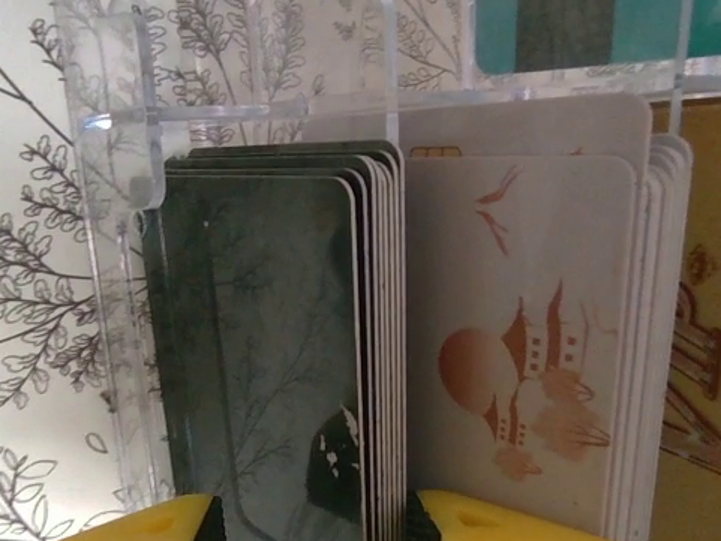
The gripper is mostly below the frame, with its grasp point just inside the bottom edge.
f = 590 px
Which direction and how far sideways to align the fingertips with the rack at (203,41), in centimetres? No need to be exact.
Probably 2 cm left.
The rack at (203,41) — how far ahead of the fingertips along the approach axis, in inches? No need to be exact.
About 2 in, forward only.
